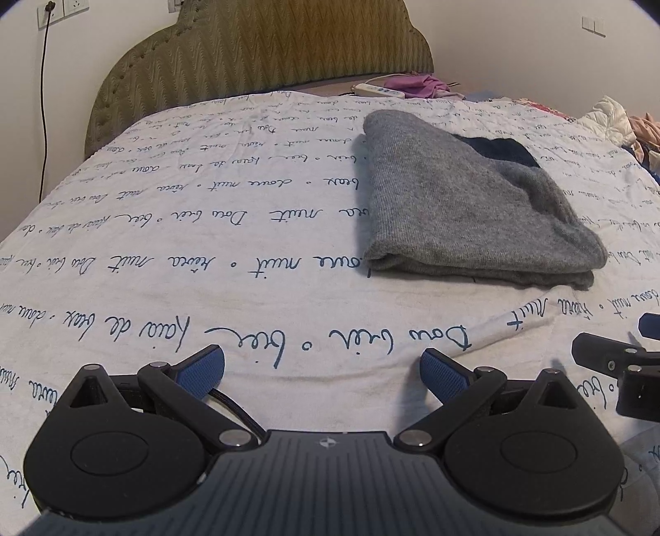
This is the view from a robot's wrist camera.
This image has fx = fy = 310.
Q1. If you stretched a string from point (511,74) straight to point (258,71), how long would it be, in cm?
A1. 162 cm

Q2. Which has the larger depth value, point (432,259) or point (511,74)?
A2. point (511,74)

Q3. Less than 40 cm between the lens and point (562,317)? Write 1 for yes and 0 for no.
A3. 1

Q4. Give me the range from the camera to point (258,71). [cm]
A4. 94 cm

